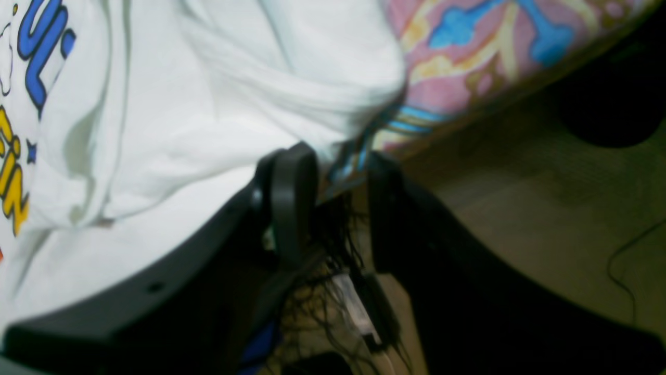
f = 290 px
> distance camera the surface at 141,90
The camera is 153 millimetres from the surface at 141,90.
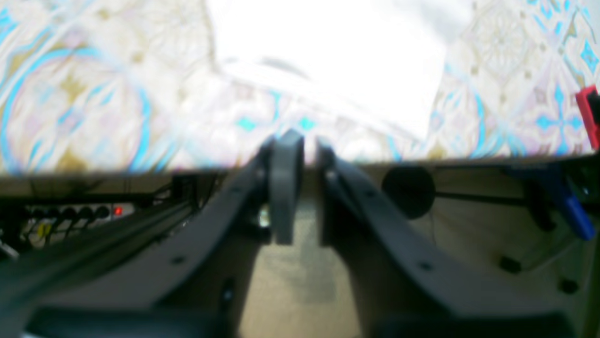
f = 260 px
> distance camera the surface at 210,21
The camera is 174 millimetres from the surface at 210,21.
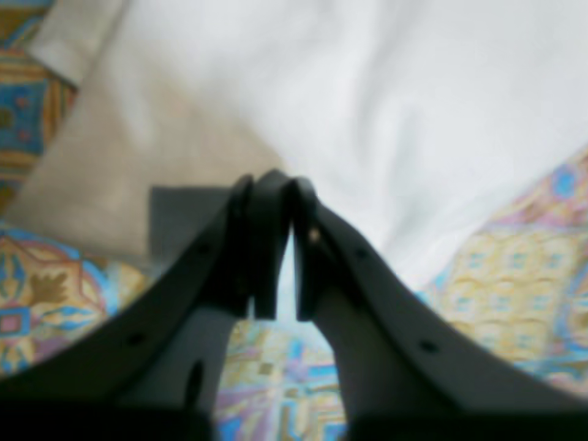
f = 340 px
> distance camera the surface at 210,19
The camera is 141 millimetres from the surface at 210,19.
